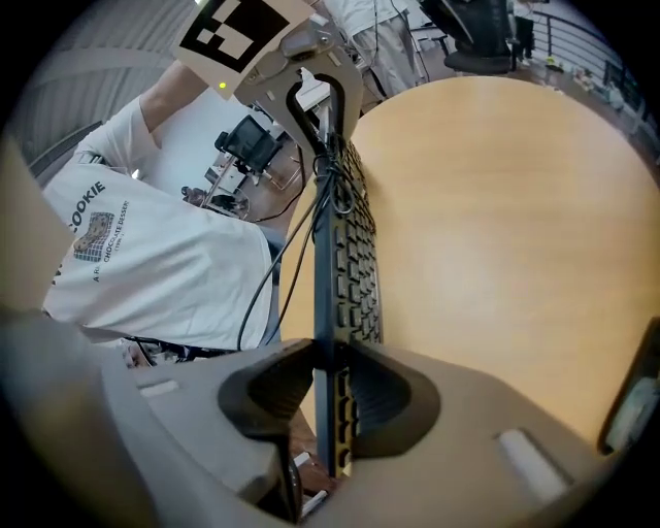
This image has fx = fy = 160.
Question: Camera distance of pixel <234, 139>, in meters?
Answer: 1.618 m

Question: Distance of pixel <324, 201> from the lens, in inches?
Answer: 5.0 in

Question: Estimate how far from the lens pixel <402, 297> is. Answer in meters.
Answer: 0.204 m

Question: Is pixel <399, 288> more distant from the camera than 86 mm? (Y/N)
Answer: Y

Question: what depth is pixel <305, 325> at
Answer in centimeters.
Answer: 28.1 cm

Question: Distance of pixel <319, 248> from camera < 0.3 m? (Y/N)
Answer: Y

